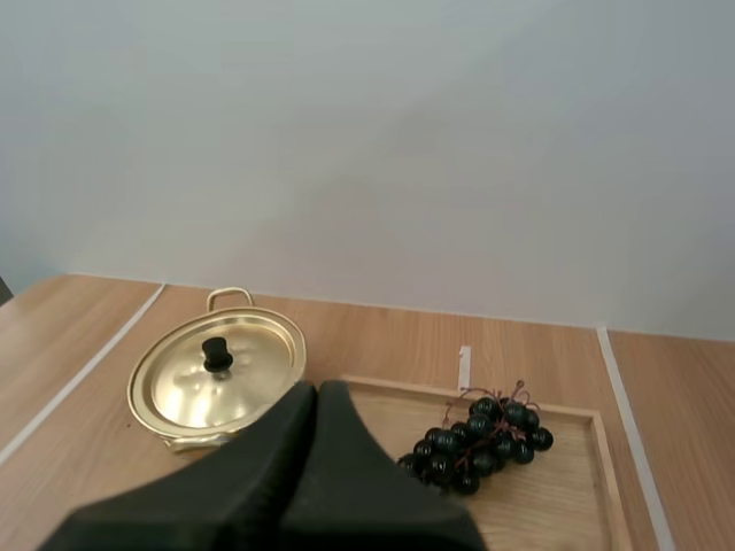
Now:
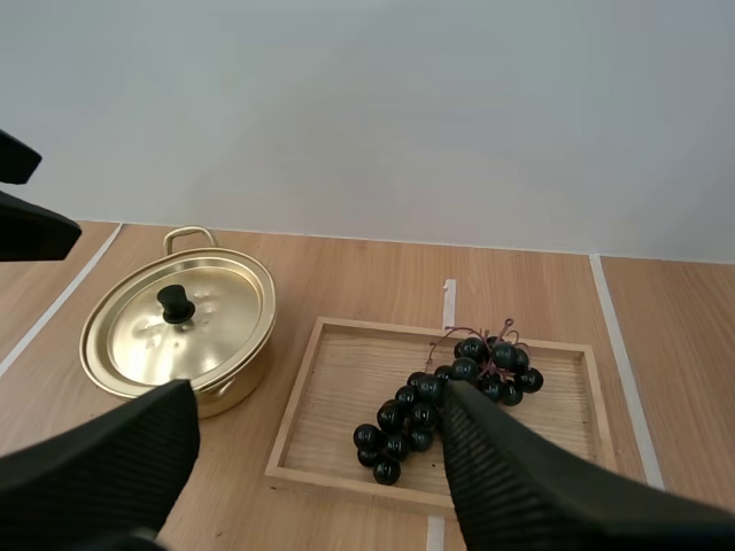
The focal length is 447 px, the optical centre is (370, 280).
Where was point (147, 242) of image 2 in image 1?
[186, 302]
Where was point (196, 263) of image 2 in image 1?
[236, 320]
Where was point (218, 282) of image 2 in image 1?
[254, 338]
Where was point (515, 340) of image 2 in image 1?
[526, 401]
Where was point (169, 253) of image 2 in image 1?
[211, 309]
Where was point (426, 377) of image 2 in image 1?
[443, 431]
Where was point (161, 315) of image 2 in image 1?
[202, 364]
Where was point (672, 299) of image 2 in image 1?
[677, 371]
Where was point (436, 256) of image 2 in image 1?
[453, 324]
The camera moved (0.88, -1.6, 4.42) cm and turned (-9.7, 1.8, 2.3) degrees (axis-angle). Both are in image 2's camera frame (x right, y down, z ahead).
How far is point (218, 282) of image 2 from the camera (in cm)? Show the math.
Match in image 1: (254, 338)
Lens distortion: small
With the camera's turn undone = (254, 338) rotated by (9.7, -1.8, -2.3) degrees = (241, 267)
Shift in x = 241 − 218 = 23 px
Pixels from centre = 241 − 370 = -129 px
Depth = (focal length × move right − pixels from centre × move ahead) / shift = (447 × 0.88 − (-129) × 4.42) / 23 = (393.36 − (-570.18)) / 23 = 963.54 / 23 = 41.9 cm
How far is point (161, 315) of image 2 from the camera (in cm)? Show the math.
Match in image 1: (202, 364)
Lens distortion: small
With the camera's turn undone = (202, 364) rotated by (9.7, -1.8, -2.3) degrees = (191, 295)
Shift in x = 191 − 161 = 30 px
Pixels from centre = 191 − 370 = -179 px
Depth = (focal length × move right − pixels from centre × move ahead) / shift = (447 × 0.88 − (-179) × 4.42) / 30 = (393.36 − (-791.18)) / 30 = 1184.54 / 30 = 39.5 cm
